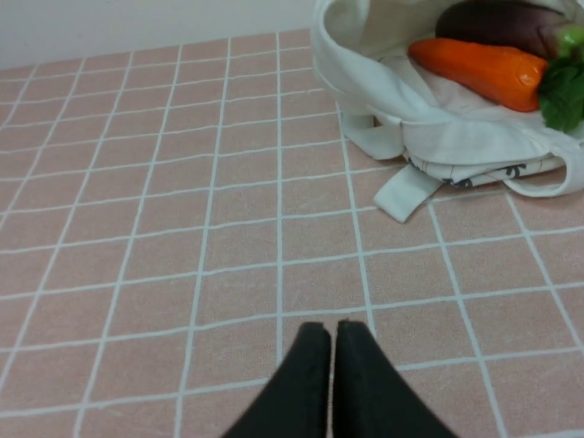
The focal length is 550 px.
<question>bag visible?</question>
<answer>Yes.</answer>
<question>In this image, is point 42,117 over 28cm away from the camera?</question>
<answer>Yes.</answer>
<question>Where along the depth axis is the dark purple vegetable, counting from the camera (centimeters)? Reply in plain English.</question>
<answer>Close to 39.8cm.</answer>
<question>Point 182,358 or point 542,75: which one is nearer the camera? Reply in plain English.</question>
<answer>Point 182,358 is nearer.</answer>
